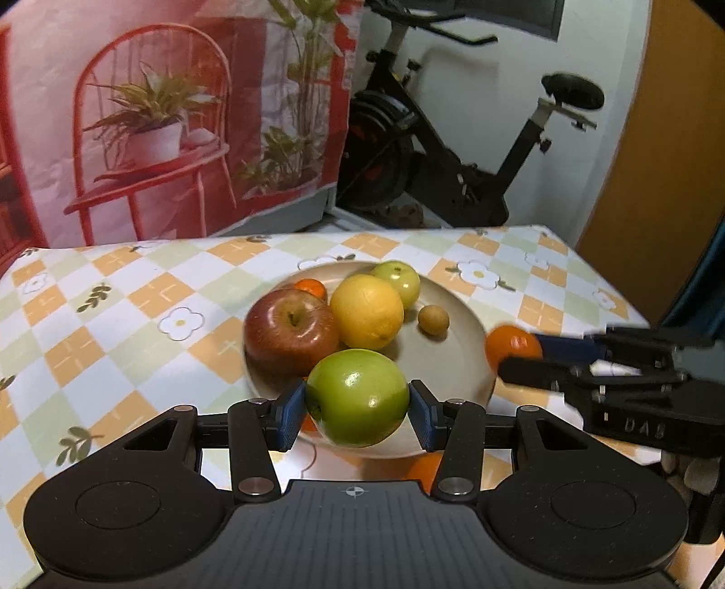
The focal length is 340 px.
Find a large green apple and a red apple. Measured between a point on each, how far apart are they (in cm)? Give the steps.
Large green apple: at (358, 397), depth ≈ 12.8 cm
Red apple: at (290, 329), depth ≈ 21.3 cm
Difference in the image plane ≈ 4.7 cm
Depth difference = 21.3 - 12.8 = 8.5 cm
Total distance = √(difference in the image plane² + depth difference²) = √(4.7² + 8.5²) = 9.7 cm
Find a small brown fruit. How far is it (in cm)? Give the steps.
Location: (434, 320)
Opposite edges: (418, 312), (448, 327)
Apparent span = √((448 - 418)² + (327 - 312)²) = 34 px
Real span ≈ 2.9 cm
Depth = focal length · real span / apparent span = 340 · 2.9 / 34 = 29.0 cm
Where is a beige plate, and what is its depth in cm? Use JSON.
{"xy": [471, 326], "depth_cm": 28.4}
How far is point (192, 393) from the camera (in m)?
0.227
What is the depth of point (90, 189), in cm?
52.4
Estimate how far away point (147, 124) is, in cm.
56.2
